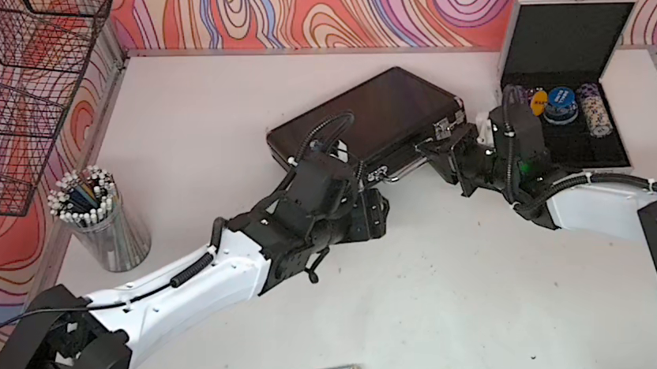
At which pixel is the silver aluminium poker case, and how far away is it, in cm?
(562, 46), 105.4 cm
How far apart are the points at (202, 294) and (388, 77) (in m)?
0.681
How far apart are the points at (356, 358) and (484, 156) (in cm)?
34.6
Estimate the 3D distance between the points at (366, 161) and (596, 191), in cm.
37.2
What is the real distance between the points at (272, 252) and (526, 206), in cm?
32.7
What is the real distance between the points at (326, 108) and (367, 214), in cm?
33.6
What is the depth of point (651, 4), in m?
1.188
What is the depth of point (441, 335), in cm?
86.0
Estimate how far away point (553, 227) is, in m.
0.719
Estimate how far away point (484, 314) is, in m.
0.880
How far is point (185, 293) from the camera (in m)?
0.509
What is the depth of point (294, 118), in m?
0.929
